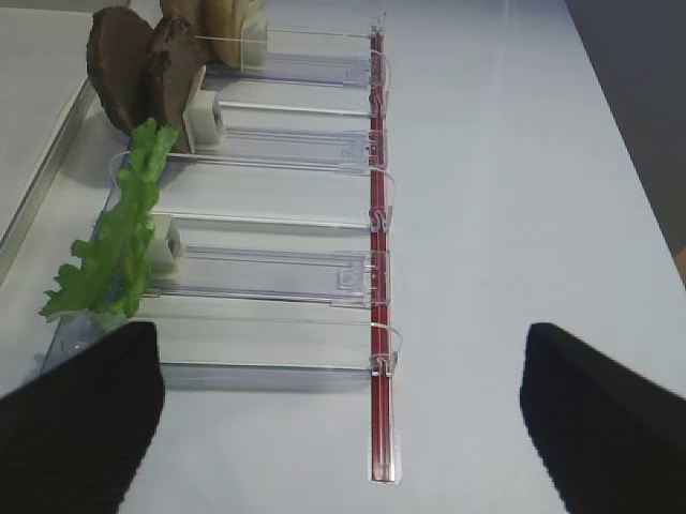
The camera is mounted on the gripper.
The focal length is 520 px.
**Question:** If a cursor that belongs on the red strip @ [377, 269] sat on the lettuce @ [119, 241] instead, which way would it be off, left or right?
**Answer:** left

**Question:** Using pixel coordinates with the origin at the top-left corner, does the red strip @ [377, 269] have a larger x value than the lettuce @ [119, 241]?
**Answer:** yes

